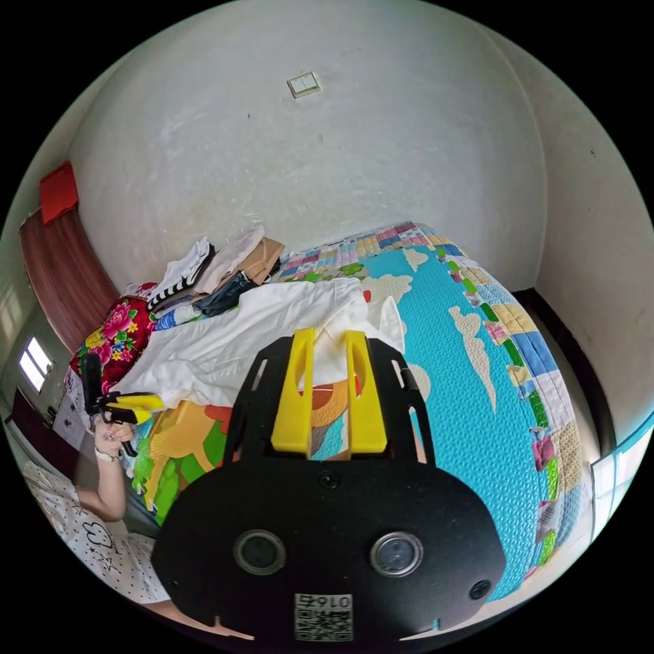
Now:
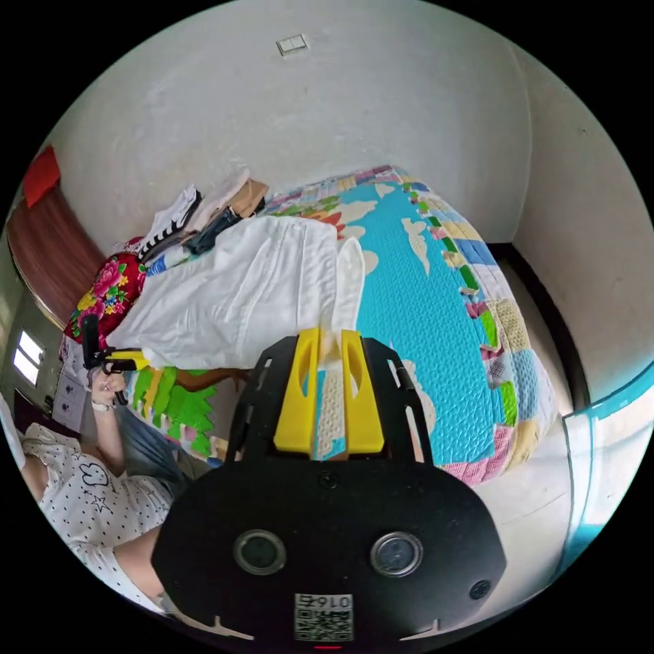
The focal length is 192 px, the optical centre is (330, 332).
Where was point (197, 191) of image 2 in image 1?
[211, 245]
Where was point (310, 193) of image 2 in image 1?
[329, 256]
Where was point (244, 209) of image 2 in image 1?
[258, 273]
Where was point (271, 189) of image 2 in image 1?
[287, 249]
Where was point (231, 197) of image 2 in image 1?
[244, 258]
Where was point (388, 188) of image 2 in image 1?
[420, 256]
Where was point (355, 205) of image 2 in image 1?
[386, 279]
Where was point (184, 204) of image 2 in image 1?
[196, 258]
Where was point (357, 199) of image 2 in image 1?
[387, 271]
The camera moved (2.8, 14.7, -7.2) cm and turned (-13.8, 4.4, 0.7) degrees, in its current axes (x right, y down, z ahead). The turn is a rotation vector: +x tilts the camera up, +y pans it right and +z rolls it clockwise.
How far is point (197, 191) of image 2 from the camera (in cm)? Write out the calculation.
Same point in image 1: (211, 245)
Lens distortion: too large to triangulate
Depth ≈ 84.6 cm
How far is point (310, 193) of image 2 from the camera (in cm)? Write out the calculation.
Same point in image 1: (329, 256)
Lens distortion: too large to triangulate
Depth ≈ 80.5 cm
